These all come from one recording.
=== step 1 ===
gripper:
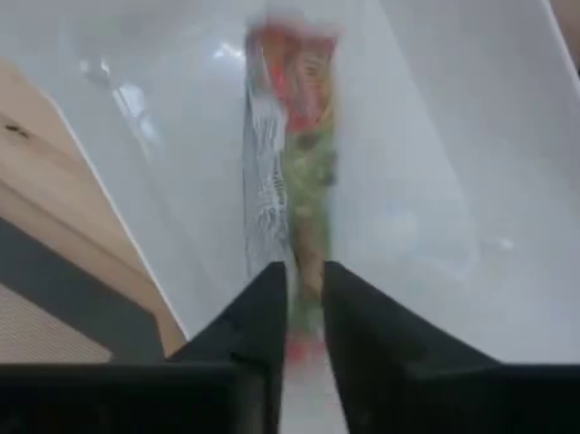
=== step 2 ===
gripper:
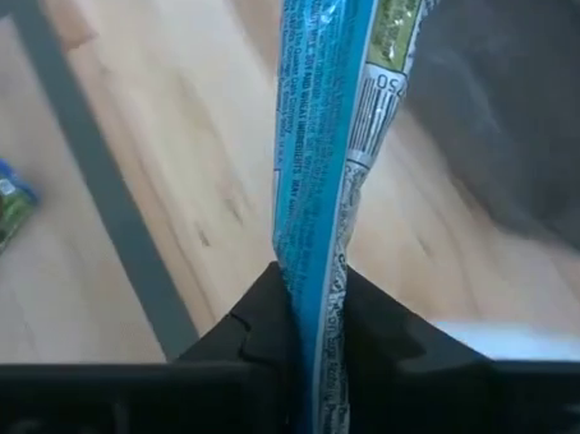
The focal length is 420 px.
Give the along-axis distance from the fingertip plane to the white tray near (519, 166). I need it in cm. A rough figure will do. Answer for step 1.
5 cm

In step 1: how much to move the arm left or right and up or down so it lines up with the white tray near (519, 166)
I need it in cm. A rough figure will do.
right 8 cm, up 2 cm

